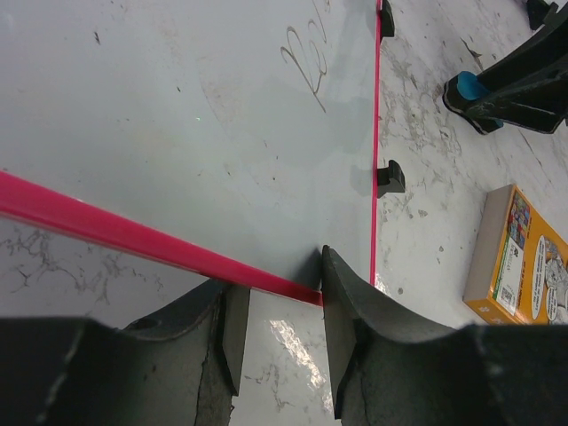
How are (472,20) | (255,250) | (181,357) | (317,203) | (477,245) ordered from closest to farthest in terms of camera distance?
1. (181,357)
2. (255,250)
3. (317,203)
4. (477,245)
5. (472,20)

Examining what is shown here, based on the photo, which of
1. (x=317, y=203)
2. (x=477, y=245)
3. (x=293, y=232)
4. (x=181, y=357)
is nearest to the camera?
(x=181, y=357)

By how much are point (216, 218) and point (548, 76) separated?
1.090 feet

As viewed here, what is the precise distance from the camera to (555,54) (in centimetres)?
32.1

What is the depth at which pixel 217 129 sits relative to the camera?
0.108 meters

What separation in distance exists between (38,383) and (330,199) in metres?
0.150

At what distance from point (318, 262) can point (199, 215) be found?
6.7 centimetres

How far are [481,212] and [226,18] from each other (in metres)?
0.309

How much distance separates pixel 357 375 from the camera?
0.074 m

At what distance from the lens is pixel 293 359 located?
20.2cm

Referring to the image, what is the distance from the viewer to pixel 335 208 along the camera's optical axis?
0.584 ft

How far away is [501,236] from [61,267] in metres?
0.324

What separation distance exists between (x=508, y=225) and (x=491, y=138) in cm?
12.7

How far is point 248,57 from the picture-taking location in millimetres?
126

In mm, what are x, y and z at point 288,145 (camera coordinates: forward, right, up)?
(144, 0, 28)

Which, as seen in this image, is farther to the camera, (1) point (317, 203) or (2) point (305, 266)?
(1) point (317, 203)

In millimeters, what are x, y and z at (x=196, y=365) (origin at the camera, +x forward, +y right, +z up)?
(69, -18, -30)

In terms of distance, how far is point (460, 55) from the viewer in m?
0.408

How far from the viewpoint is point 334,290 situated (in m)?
0.107

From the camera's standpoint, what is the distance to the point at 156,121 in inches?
3.52

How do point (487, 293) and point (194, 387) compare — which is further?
point (487, 293)

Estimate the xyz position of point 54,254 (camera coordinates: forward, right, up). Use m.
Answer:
(0.161, -0.109, -0.019)

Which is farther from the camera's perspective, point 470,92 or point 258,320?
point 470,92
